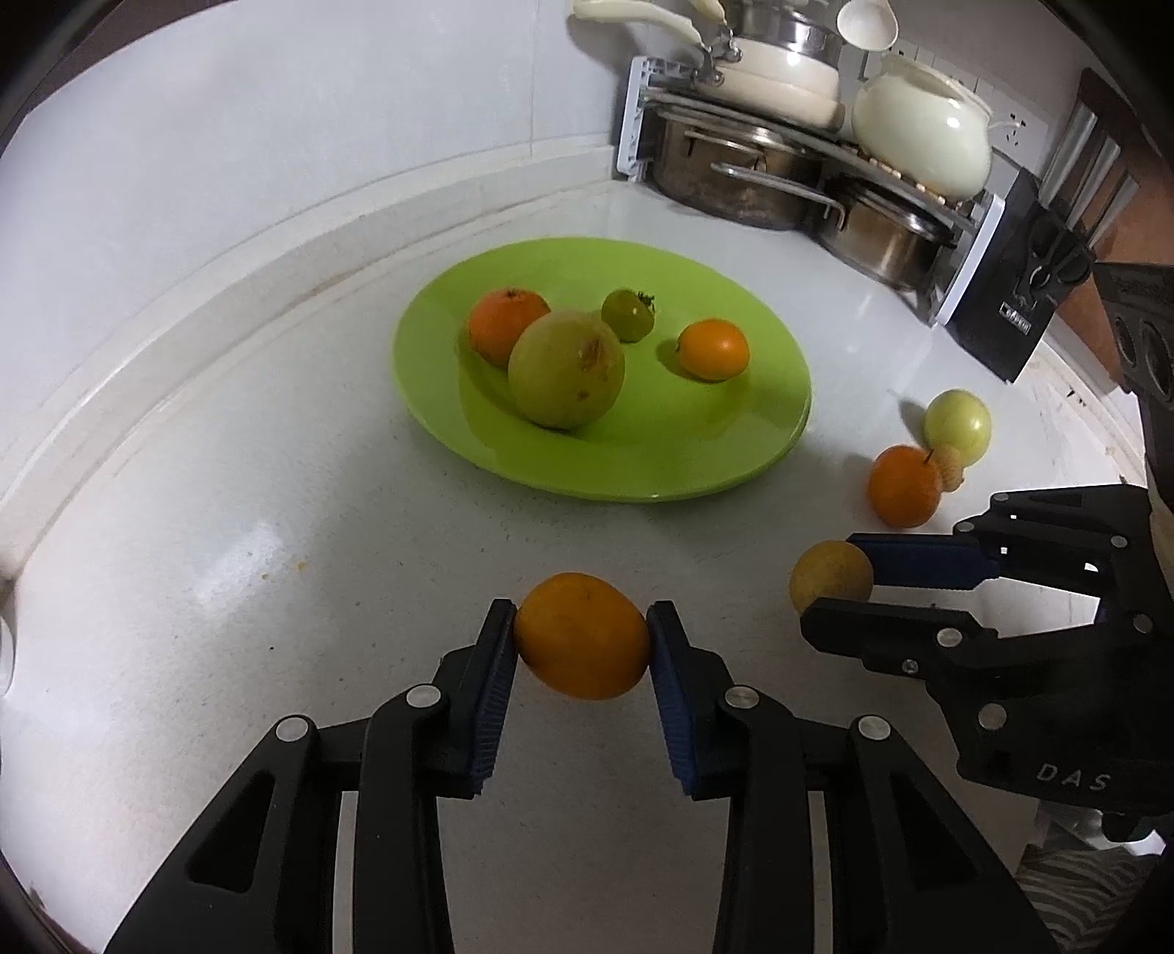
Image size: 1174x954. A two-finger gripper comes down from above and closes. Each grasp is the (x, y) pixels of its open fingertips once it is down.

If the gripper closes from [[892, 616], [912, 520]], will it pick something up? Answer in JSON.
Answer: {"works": false, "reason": "finger_hits_object"}

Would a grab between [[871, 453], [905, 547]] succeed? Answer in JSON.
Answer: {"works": true}

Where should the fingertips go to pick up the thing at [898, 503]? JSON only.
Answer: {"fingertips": [[861, 453], [922, 547]]}

